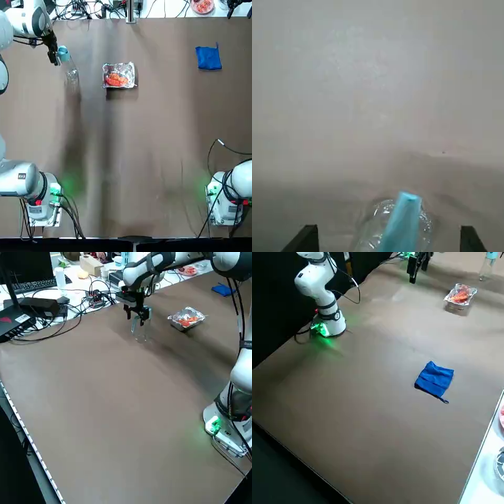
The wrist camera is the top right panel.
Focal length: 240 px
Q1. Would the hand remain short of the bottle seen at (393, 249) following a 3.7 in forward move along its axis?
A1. no

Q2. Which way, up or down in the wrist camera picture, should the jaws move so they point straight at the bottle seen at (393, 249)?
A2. down

